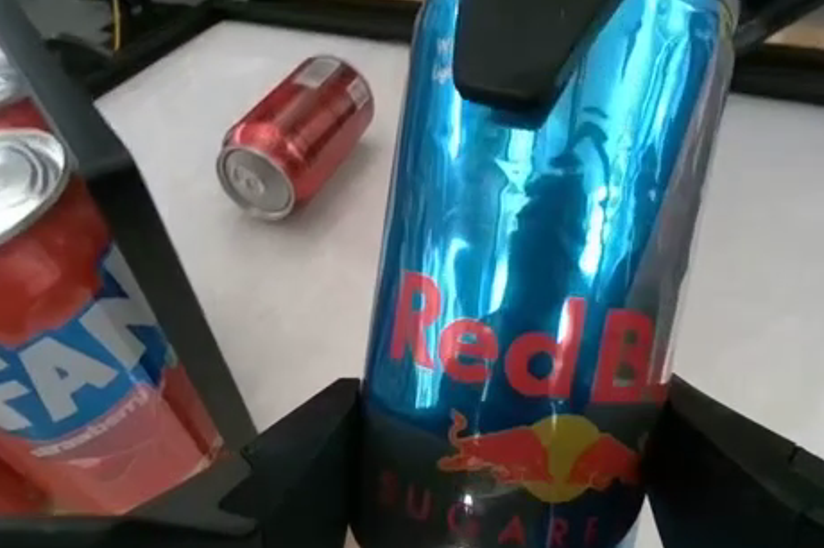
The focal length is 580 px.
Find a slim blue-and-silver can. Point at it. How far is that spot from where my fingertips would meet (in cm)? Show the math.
Where the fingertips would meet: pixel (485, 401), depth ≈ 11.0 cm
Slim blue-and-silver can: pixel (543, 278), depth ≈ 7.3 cm
Ahead = object depth − fingertip depth = 7.3 − 11.0 = -3.7 cm
Right of the fingertips ≈ 0.4 cm
Down from the fingertips ≈ -2.2 cm
Total distance = √(ahead² + right² + down²) = √((-3.7)² + 0.4² + (-2.2)²) = 4.3 cm
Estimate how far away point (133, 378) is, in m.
0.162
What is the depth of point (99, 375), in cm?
15.2
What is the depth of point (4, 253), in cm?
12.8
